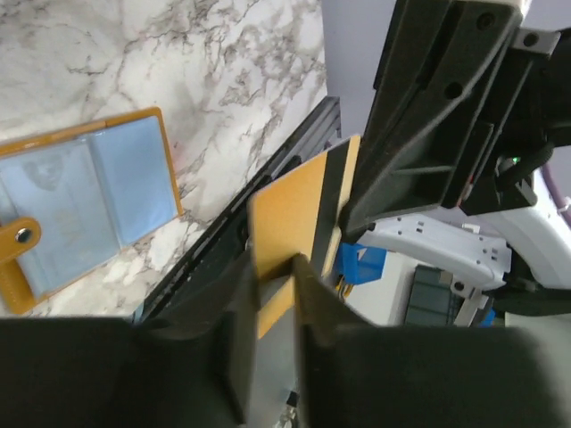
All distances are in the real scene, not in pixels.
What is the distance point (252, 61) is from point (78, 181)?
270mm

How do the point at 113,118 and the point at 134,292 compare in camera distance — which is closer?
the point at 113,118

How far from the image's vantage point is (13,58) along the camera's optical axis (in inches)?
7.84

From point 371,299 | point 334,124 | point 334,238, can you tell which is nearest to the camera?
point 334,238

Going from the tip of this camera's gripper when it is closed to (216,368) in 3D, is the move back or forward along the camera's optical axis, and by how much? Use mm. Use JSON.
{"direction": "back", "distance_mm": 68}

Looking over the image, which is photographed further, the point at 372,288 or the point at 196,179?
the point at 372,288

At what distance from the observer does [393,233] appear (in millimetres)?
448

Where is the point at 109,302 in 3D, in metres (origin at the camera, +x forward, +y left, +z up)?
(0.289, 0.149, -0.070)

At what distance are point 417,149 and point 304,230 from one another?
0.081 meters

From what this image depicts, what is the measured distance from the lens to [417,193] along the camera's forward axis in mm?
193

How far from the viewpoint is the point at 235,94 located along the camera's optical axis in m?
0.403

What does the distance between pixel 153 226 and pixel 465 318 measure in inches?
20.75

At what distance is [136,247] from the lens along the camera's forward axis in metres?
0.308

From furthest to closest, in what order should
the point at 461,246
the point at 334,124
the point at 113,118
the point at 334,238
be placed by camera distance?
the point at 334,124 → the point at 461,246 → the point at 113,118 → the point at 334,238

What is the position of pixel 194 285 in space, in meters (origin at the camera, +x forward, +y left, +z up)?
(0.395, 0.106, -0.076)

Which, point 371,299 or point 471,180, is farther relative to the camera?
point 371,299

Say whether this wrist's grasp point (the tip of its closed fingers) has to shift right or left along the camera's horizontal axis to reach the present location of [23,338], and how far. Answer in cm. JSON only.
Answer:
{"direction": "left", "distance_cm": 1.8}

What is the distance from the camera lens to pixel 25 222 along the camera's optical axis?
0.665 feet

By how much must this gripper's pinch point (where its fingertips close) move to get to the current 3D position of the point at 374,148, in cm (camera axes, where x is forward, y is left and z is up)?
(0.8, -4.5, 5.0)

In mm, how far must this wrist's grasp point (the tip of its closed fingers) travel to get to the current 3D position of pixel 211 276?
291

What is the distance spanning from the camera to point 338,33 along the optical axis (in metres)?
0.628

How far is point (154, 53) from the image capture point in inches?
11.35

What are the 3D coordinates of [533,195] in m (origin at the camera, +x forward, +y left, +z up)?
(0.301, -0.214, 0.020)

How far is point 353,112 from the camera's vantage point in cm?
72.3

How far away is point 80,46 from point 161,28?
81 millimetres

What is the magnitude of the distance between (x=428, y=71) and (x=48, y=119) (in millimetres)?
228

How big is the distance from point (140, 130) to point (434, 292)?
275.1cm
